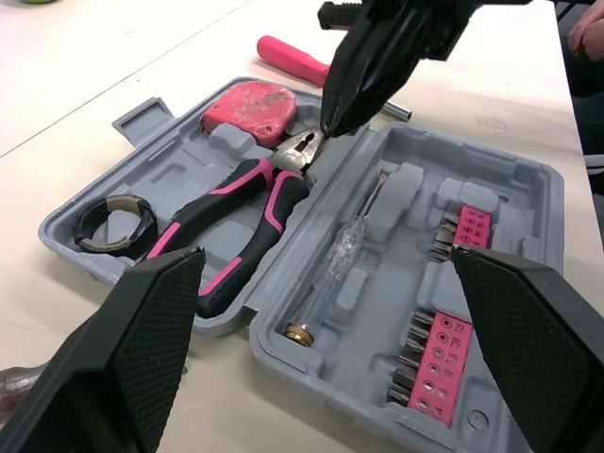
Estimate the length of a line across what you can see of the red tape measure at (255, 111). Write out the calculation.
True span: about 5.8 cm
Endpoints: (215, 102), (292, 121)
Apparent span = sqrt((292 - 215)^2 + (121 - 102)^2) = 79 px
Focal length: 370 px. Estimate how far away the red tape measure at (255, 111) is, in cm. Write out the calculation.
Distance from the camera = focal length * true span / apparent span = 370 * 5.8 / 79 = 27.2 cm
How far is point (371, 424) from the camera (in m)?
0.131
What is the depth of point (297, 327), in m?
0.158
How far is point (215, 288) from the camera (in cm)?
16.8
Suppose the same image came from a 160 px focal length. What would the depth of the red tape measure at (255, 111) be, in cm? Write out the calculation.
Distance from the camera = focal length * true span / apparent span = 160 * 5.8 / 79 = 11.7 cm
